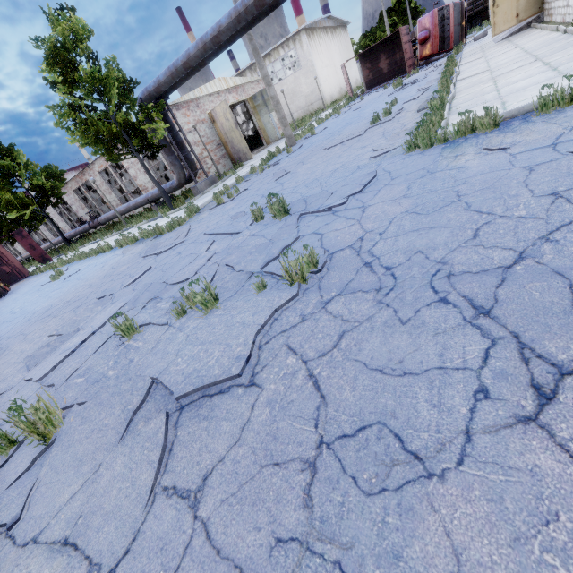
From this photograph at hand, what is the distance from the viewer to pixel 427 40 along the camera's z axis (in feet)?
76.0

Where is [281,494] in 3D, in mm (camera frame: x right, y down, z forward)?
(-27, 1162, 1599)

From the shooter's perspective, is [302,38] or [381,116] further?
[302,38]

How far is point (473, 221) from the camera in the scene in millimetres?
2938

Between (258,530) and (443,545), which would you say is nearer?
(443,545)

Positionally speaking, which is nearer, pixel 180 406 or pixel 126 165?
pixel 180 406

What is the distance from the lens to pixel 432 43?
22906 millimetres

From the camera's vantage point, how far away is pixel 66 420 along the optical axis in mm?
3012

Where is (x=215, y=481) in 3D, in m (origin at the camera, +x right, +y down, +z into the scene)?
(-0.46, 1.25, 1.83)

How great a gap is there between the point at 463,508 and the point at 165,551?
1.59 metres

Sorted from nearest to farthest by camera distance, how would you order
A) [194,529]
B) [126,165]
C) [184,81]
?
1. [194,529]
2. [184,81]
3. [126,165]

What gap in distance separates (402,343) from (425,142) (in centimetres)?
497

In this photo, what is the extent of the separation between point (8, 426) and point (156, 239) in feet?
25.5

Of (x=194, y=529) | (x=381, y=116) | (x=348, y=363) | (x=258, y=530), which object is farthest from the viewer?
(x=381, y=116)

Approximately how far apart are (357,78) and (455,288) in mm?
52440

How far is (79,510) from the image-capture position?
2.10m

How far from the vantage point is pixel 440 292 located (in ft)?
7.64

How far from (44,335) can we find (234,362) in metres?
6.23

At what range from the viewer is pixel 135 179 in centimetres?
2272

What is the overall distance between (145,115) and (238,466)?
16.9 m

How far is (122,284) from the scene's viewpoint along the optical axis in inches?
281

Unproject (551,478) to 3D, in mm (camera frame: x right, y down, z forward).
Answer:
(1112, 805, 1200)

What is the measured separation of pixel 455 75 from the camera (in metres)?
11.1
